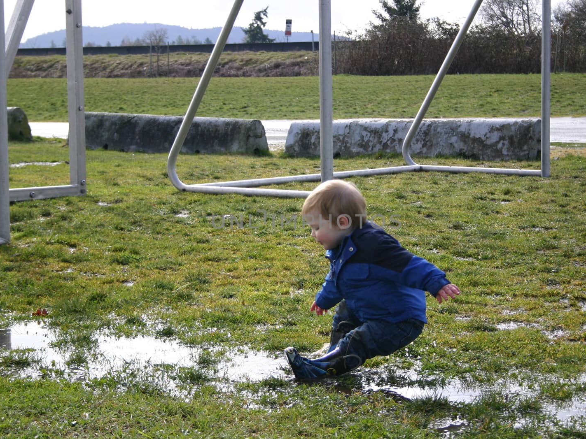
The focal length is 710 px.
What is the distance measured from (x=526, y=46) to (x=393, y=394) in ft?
50.0

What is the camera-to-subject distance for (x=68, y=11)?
7.13m

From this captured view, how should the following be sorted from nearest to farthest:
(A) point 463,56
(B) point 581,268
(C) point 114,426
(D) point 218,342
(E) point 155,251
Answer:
(C) point 114,426 < (D) point 218,342 < (B) point 581,268 < (E) point 155,251 < (A) point 463,56

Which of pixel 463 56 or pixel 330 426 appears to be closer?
pixel 330 426

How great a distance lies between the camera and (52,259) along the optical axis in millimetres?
4719

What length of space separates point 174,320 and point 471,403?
5.08ft

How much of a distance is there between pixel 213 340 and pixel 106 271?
154 centimetres

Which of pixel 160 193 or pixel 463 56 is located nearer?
pixel 160 193

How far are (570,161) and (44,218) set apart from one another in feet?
22.0

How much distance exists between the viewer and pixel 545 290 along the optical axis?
378cm

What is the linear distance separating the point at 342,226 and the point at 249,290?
1.21 meters

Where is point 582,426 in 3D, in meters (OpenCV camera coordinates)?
(0.90, 0.64, 2.20)

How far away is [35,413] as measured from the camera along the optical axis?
7.69 feet

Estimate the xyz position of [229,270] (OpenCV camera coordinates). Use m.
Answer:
(-0.39, 0.32, 4.43)

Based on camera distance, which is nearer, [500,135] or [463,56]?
[500,135]

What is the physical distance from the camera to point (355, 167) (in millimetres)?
9924

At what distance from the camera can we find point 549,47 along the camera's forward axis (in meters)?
7.34

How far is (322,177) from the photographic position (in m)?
5.89

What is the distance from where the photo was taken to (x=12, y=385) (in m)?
2.59

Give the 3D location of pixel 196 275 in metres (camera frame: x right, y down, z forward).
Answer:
(-0.58, 0.34, 4.26)

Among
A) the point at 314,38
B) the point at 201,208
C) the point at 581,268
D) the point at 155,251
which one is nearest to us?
the point at 581,268

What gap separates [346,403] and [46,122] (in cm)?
2318

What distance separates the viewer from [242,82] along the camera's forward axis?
102ft
